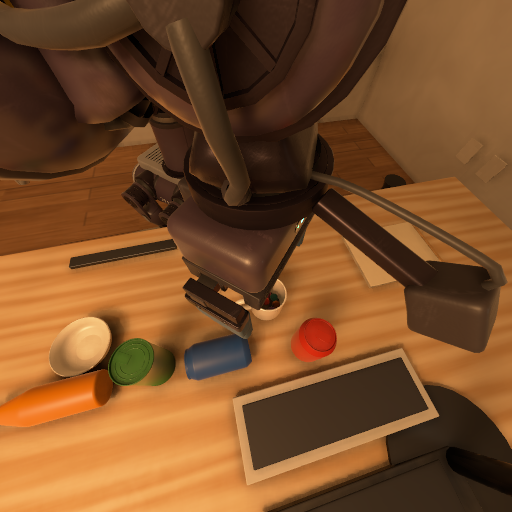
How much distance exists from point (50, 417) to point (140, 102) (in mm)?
523

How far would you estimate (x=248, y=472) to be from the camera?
1.155 feet

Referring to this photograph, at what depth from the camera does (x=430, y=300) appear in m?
0.079

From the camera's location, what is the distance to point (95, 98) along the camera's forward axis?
68 mm

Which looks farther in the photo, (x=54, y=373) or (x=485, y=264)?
(x=54, y=373)

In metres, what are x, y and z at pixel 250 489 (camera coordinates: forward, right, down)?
(0.355, -0.009, 0.380)

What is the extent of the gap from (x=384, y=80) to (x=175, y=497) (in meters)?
2.808

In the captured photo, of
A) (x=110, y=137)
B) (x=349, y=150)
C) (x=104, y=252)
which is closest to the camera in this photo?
(x=110, y=137)

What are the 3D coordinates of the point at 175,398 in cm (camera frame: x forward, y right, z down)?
(41.6, -15.3, 27.1)

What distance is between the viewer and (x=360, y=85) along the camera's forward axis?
2074 millimetres

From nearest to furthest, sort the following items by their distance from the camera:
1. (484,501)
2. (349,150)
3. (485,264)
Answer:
(485,264) < (484,501) < (349,150)

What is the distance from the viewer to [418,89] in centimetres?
166.3

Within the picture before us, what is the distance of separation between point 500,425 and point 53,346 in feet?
2.827

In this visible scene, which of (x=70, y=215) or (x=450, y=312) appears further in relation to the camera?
(x=70, y=215)

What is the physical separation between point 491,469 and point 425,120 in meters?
2.126

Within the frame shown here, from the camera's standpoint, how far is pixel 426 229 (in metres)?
0.071

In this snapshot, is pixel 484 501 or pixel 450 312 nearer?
pixel 450 312

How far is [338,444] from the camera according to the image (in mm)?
372

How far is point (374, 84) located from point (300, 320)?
100.37 inches

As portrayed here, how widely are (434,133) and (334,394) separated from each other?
204.7 cm

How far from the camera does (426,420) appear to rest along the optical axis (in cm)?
39.3

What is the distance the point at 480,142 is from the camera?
1.360 meters

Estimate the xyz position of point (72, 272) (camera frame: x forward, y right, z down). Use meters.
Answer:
(0.545, -0.458, 0.041)
